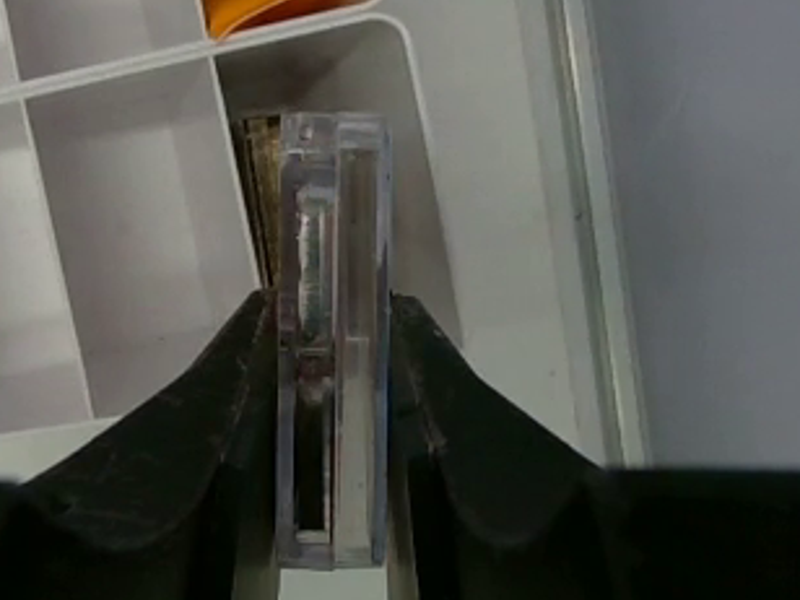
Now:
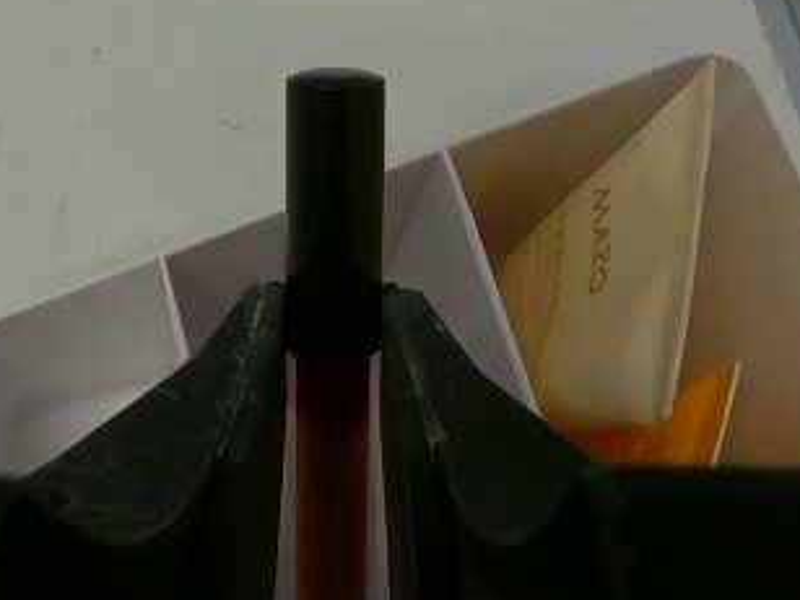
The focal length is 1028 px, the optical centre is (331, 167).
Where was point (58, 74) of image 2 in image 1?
out of view
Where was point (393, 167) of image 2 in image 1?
out of view
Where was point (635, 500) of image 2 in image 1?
on the gripper
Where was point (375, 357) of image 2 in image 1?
moved
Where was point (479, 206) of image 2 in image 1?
out of view
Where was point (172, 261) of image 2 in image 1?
out of view
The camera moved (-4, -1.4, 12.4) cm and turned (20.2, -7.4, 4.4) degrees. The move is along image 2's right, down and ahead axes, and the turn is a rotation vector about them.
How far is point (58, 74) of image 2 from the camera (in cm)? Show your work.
In image 1: out of view, so can't triangulate
Depth: about 29.3 cm
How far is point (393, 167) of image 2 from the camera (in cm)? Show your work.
In image 1: out of view, so can't triangulate
Depth: about 17.6 cm
